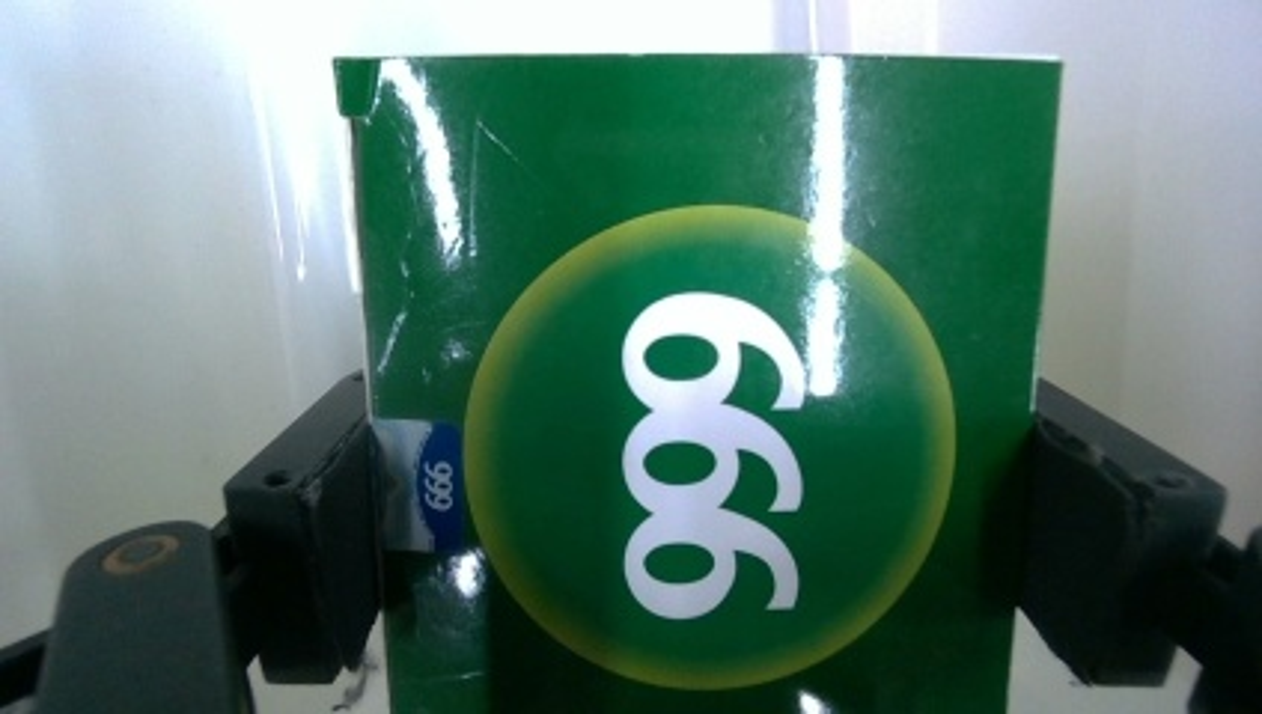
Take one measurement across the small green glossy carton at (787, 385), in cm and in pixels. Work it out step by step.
Real span ≈ 7.8 cm
Endpoints: (370, 385), (1031, 385)
Span in pixels = 1031 − 370 = 661 px
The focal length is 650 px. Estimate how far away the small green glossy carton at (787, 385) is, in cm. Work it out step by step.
Depth = focal length × real span / span in pixels = 650 × 7.8 / 661 = 7.7 cm
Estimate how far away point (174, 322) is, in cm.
16.5
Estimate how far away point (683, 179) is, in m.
0.072
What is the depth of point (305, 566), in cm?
6.6
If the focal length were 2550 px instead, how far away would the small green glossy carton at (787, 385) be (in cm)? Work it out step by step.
Depth = focal length × real span / span in pixels = 2550 × 7.8 / 661 = 30.1 cm
